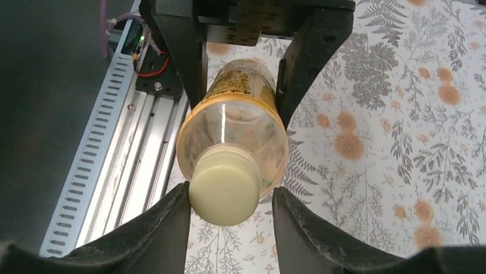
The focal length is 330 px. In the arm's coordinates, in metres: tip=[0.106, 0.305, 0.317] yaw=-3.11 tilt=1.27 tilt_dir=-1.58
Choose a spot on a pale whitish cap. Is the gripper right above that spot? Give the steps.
Pale whitish cap: at (226, 191)
Spot straight below the gripper: (231, 193)
Offset right in the picture ~ -0.003 m
Offset up in the picture ~ -0.002 m
Picture right, in the arm's axes = (cos(yaw), sin(yaw)) = (cos(-3.11), sin(-3.11)) = (-1.000, -0.032)
Picture up, in the arm's axes = (-sin(yaw), cos(yaw)) = (0.032, -1.000)
Move = offset right * picture right + offset up * picture up = -0.003 * (-1.000, -0.032) + (-0.002) * (0.032, -1.000) = (0.003, 0.002) m
New position = tip + move = (0.106, 0.305) + (0.003, 0.002) = (0.109, 0.307) m
Distance to move = sqrt(0.003**2 + 0.002**2) = 0.004 m
Lined up (within 0.02 m)? 0.004 < 0.02, so yes
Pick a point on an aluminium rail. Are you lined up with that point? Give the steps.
Aluminium rail: at (124, 143)
Spot straight below the gripper: (231, 193)
Offset right in the picture ~ -0.118 m
Offset up in the picture ~ 0.152 m
Picture right, in the arm's axes = (cos(yaw), sin(yaw)) = (cos(-3.11), sin(-3.11)) = (-1.000, -0.032)
Picture up, in the arm's axes = (-sin(yaw), cos(yaw)) = (0.032, -1.000)
Move = offset right * picture right + offset up * picture up = -0.118 * (-1.000, -0.032) + 0.152 * (0.032, -1.000) = (0.123, -0.148) m
New position = tip + move = (0.106, 0.305) + (0.123, -0.148) = (0.229, 0.157) m
Distance to move = sqrt(0.123**2 + (-0.148)**2) = 0.192 m
Lined up (within 0.02 m)? 0.192 >= 0.02, so no
